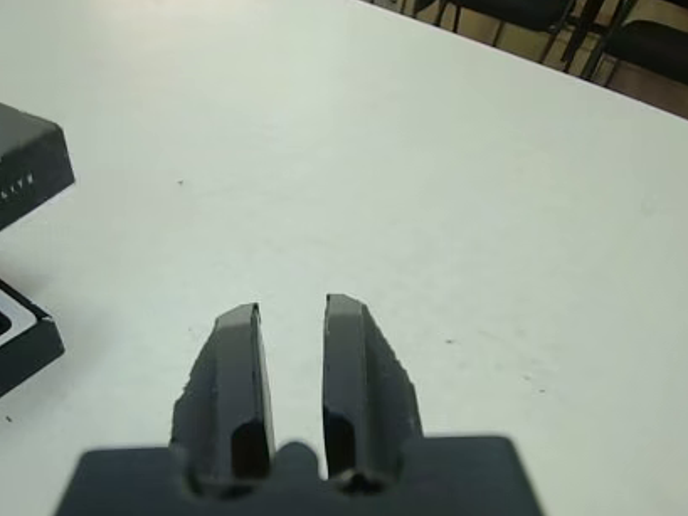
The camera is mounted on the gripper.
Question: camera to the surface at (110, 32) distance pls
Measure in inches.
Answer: 18.5

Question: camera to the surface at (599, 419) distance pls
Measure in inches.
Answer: 8.9

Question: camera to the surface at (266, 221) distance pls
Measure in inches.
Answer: 11.6

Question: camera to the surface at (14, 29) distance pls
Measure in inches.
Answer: 17.5

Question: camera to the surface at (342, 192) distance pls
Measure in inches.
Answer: 13.1

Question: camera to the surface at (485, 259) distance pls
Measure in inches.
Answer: 12.0

